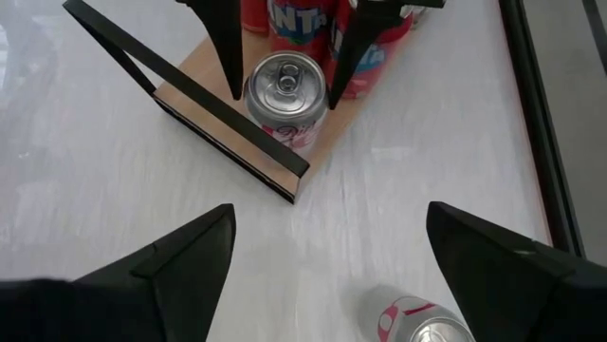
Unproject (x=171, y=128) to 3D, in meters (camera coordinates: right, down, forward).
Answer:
(-0.160, -0.053, 0.379)

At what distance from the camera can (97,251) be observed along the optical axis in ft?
1.116

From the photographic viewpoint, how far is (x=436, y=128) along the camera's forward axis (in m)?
0.403

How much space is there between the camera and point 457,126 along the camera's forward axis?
1.330 feet

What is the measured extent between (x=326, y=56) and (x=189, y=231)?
0.282 meters

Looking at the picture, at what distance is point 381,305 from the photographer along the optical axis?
30.1 cm

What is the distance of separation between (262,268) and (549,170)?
374 millimetres

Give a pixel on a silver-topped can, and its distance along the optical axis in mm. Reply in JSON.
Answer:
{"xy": [285, 95], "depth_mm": 223}

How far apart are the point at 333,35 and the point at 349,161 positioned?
0.152 meters

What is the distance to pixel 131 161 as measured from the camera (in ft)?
1.203

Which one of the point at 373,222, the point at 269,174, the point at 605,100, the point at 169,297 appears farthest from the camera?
the point at 605,100

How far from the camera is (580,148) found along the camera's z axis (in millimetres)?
403

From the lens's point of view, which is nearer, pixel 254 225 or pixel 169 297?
pixel 169 297

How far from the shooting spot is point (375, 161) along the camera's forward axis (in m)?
0.387

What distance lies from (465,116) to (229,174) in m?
0.316

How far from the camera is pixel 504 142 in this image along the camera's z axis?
405 millimetres

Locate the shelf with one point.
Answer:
[228,133]

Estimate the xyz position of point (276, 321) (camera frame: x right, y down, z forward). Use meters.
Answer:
(-0.026, 0.163, 0.334)

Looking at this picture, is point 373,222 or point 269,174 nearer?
point 269,174
